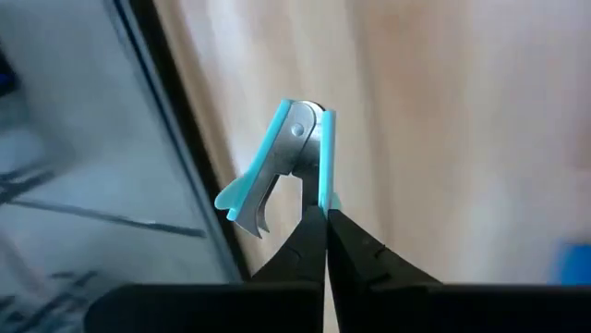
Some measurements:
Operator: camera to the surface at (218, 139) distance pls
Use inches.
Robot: 12.3 in
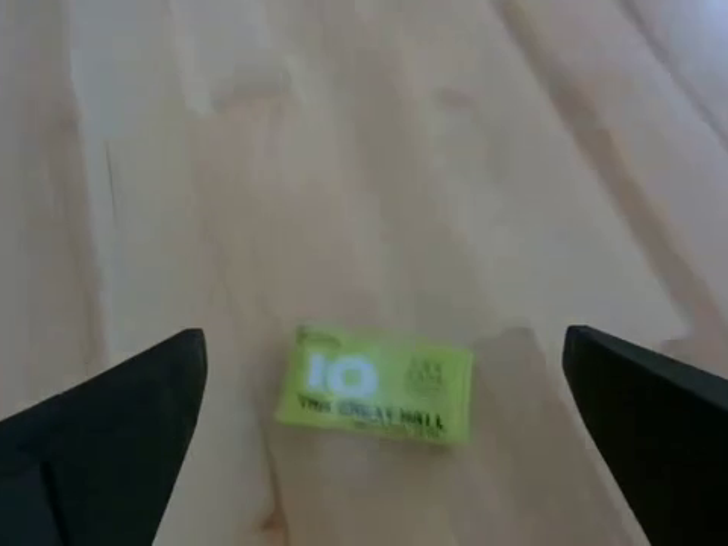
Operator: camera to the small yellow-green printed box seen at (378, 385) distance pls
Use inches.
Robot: 5.5 in
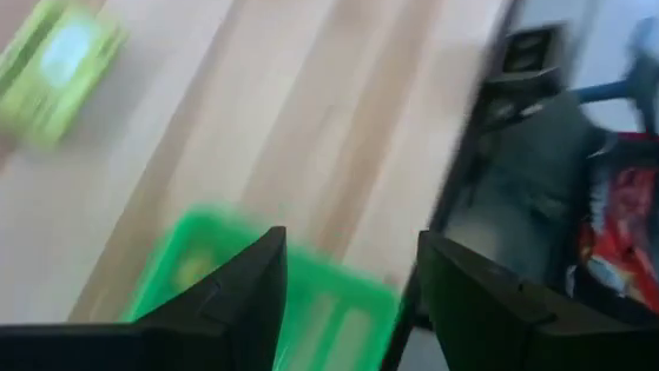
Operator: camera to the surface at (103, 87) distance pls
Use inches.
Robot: 7.5 in
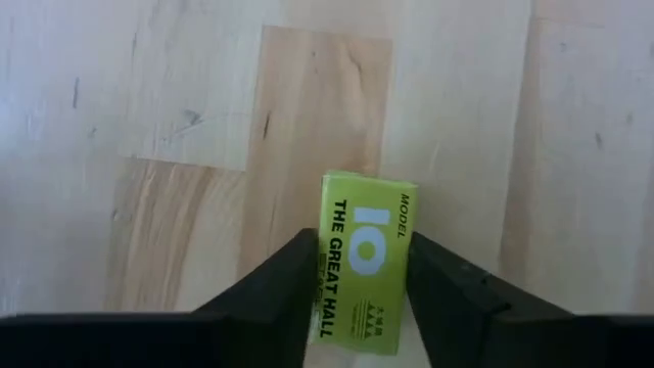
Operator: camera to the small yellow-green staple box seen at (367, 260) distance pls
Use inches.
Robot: 3.7 in
